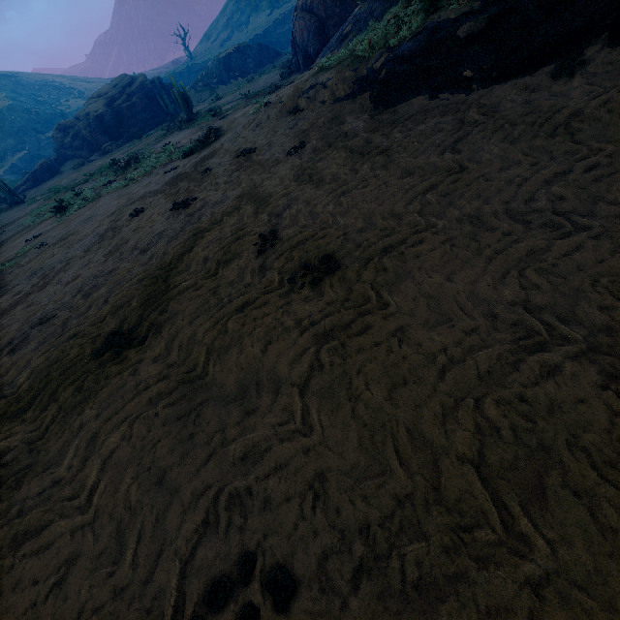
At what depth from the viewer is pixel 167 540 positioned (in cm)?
220

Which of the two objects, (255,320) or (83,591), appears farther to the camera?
(255,320)

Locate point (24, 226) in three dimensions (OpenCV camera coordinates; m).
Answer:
(-13.65, -4.01, 14.83)

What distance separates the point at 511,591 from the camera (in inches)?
57.4

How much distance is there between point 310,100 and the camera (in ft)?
31.7

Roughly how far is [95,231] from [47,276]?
2297mm

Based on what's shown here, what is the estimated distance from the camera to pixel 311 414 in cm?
249

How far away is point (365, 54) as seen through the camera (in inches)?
347

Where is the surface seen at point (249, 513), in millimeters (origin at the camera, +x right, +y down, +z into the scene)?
(-415, 1399, 2127)

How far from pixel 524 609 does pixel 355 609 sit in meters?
0.79

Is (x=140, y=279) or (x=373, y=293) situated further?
(x=140, y=279)

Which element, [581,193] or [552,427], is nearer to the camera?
[552,427]

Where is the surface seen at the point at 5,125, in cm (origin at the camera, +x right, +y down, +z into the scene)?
(-5080, -3077, 5169)

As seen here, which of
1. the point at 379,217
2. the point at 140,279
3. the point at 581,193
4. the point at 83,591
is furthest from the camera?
the point at 140,279

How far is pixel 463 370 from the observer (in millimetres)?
2320

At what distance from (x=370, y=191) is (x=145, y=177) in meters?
11.9

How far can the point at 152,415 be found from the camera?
3.09 metres

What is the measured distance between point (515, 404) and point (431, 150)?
15.0 feet

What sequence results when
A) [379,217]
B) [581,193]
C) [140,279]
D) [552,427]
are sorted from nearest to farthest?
[552,427] < [581,193] < [379,217] < [140,279]

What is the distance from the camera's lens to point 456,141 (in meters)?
5.04

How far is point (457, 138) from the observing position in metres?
5.08

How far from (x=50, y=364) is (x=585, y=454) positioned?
19.8 ft

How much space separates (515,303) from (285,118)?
32.4 ft
